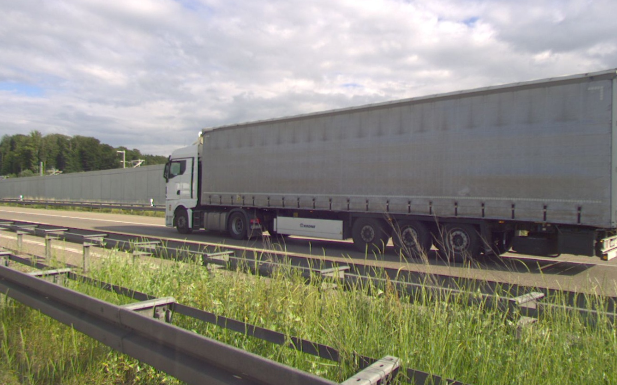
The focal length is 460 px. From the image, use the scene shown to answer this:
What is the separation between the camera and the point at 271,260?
10.9 metres

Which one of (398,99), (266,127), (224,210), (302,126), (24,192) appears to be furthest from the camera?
(24,192)

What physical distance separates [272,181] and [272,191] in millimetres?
307

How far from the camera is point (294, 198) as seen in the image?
46.5 feet

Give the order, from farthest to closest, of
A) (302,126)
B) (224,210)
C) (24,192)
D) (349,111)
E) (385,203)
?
(24,192) > (224,210) > (302,126) > (349,111) > (385,203)

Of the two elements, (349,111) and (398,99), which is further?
(349,111)

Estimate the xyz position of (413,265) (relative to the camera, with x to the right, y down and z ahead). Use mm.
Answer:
(2414, 1638, 10567)

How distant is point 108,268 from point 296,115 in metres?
7.13

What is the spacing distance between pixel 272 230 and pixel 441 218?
11346 mm

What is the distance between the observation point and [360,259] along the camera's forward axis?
36.8 feet

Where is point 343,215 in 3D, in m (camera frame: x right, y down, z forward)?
(1.04, 0.67, 13.67)

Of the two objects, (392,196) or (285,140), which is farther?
(285,140)

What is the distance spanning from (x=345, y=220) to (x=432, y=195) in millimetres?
3193

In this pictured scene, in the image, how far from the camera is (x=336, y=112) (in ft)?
43.2

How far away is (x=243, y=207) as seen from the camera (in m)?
16.0

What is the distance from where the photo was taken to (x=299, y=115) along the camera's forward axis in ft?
46.4

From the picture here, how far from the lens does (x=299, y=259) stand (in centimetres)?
1131

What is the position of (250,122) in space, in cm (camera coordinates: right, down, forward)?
(-196, -233, 1574)

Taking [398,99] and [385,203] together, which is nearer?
[385,203]

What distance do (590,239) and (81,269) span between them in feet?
36.5

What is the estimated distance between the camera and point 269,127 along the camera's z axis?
15.1 metres

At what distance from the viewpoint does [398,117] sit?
11726 mm

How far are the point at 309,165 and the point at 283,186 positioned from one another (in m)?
1.32
